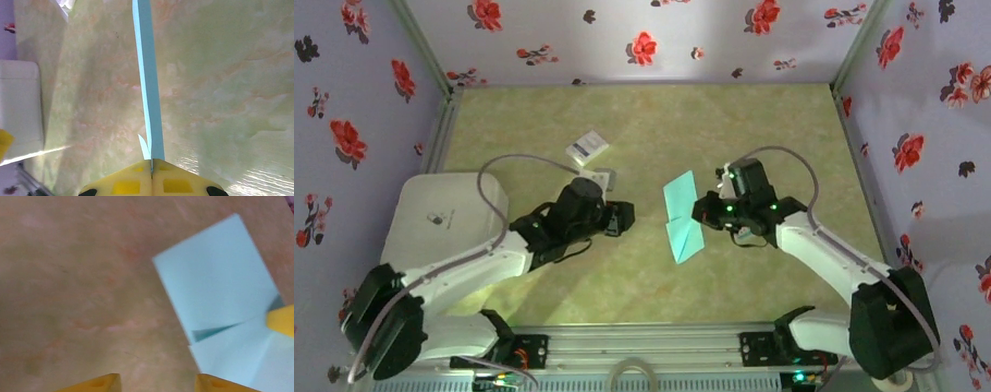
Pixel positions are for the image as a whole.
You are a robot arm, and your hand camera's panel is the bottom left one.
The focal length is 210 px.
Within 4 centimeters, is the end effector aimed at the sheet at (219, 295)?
Nope.
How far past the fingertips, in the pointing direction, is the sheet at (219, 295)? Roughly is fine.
That'd be 12 centimeters.
